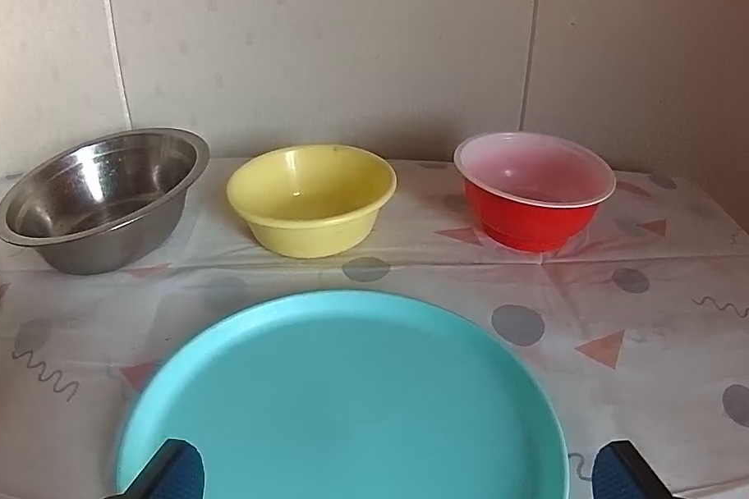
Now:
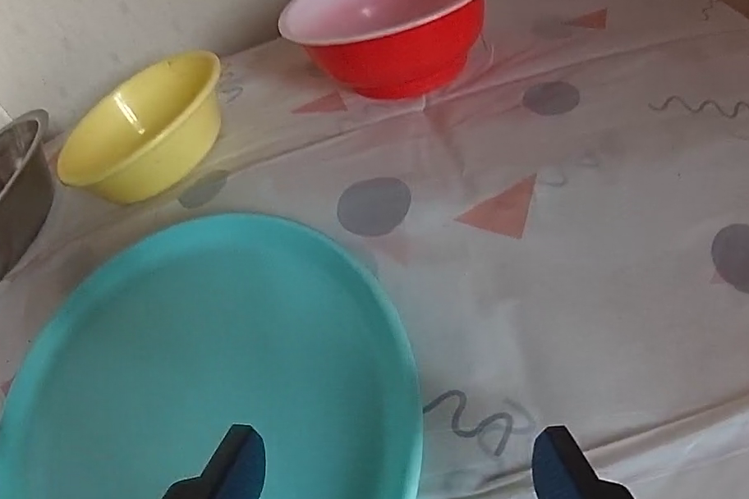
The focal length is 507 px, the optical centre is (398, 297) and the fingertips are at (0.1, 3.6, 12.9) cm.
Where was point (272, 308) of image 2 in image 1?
[445, 377]
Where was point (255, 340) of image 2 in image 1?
[431, 397]
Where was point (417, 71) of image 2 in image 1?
[546, 237]
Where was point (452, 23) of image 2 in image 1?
[581, 213]
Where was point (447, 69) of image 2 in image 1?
[563, 240]
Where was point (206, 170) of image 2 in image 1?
[362, 253]
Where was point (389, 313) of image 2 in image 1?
[545, 397]
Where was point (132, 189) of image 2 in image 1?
[295, 246]
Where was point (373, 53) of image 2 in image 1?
[520, 213]
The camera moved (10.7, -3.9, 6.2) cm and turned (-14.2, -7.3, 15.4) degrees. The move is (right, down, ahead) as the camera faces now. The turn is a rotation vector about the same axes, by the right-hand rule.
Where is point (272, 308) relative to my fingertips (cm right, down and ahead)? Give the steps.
Match in image 1: (445, 377)
Lens distortion: small
With the camera's turn undone = (445, 377) rotated by (14.2, 7.3, -15.4) degrees = (513, 228)
Shift in x = 513 - 272 = 241 px
Pixels from centre = 513 - 398 = 115 px
Depth = (focal length * move right - pixels from centre * move ahead) / shift = (507 * 10.7 - 115 * 6.2) / 241 = (5424.9 - 713) / 241 = 4711.9 / 241 = 19.6 cm
Right of the camera: about -5.0 cm
Down from the camera: about 0.4 cm
Offset = (right, down, depth) - fingertips = (-5.0, 0.4, 19.6) - (0.1, 3.6, 12.9) = (-5.1, -3.2, 6.7) cm
Between the fingers? no
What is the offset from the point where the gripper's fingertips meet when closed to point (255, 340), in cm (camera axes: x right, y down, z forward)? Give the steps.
Match in image 1: (431, 397)
Lens distortion: small
With the camera's turn undone = (431, 397) rotated by (14.2, 7.3, -15.4) degrees = (504, 251)
Shift in x = 504 - 255 = 249 px
Pixels from centre = 504 - 398 = 106 px
Depth = (focal length * move right - pixels from centre * move ahead) / shift = (507 * 10.7 - 106 * 6.2) / 249 = (5424.9 - 657.2) / 249 = 4767.7 / 249 = 19.1 cm
Right of the camera: about -5.6 cm
Down from the camera: about 1.6 cm
Offset = (right, down, depth) - fingertips = (-5.6, 1.6, 19.1) - (0.1, 3.6, 12.9) = (-5.7, -2.0, 6.2) cm
Between the fingers? no
